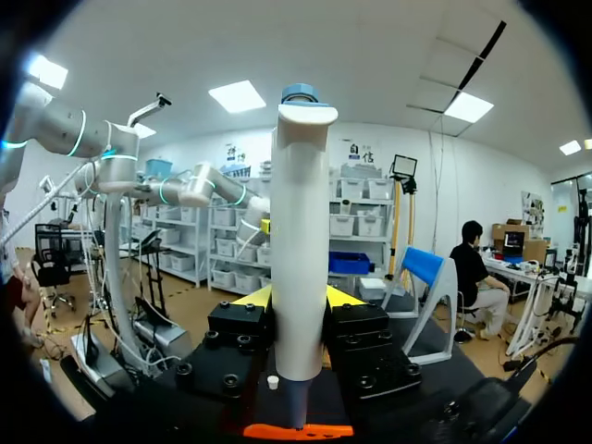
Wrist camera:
Between pixel (232, 210) and pixel (327, 72), what's closest to the camera?
=> It looks like pixel (327, 72) is nearer.
Between pixel (201, 106) and pixel (214, 67), what's closest to the camera?
=> It looks like pixel (214, 67) is nearer.
Between pixel (437, 182) and pixel (346, 215), what's closest to the camera?
=> It looks like pixel (346, 215) is nearer.
Is pixel (263, 122) nearer than 1 m to the camera or not? Answer yes or no.
=> no
How distant is pixel (214, 67) from pixel (201, 106)? A rough figure will do.
=> approx 1.0 m
